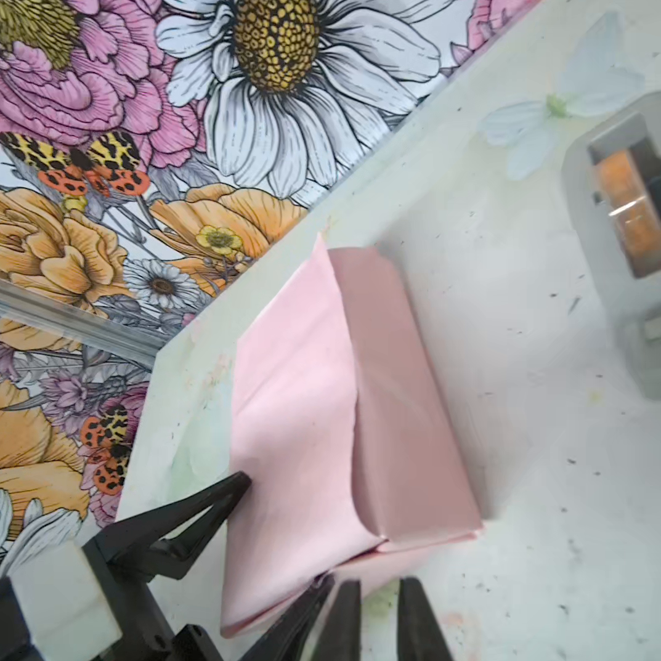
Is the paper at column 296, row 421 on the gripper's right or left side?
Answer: Left.
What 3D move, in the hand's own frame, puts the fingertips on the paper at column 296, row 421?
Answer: Left by 1.8 inches, down by 2.0 inches, forward by 5.7 inches.
